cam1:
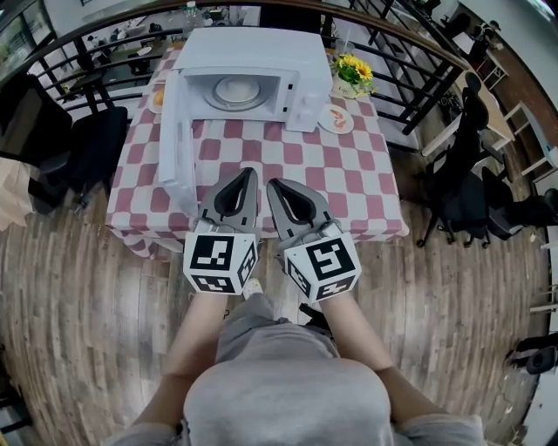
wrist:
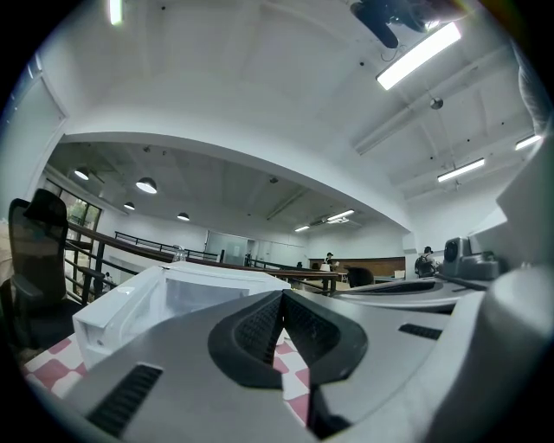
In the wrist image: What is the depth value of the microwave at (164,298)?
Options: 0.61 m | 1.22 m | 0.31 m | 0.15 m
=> 0.31 m
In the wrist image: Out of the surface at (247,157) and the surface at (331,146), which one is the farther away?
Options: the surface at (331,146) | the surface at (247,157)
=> the surface at (331,146)
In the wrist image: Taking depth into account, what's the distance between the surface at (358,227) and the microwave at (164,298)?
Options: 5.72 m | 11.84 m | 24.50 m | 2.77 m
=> 5.72 m
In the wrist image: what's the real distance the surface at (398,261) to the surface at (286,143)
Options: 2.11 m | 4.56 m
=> 4.56 m
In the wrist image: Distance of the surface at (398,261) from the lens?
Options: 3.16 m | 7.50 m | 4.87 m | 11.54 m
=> 3.16 m
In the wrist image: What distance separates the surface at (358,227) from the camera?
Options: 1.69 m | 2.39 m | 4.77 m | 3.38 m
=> 4.77 m
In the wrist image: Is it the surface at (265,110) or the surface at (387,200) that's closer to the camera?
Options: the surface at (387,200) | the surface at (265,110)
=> the surface at (265,110)
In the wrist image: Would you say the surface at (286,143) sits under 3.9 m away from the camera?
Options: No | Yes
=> Yes
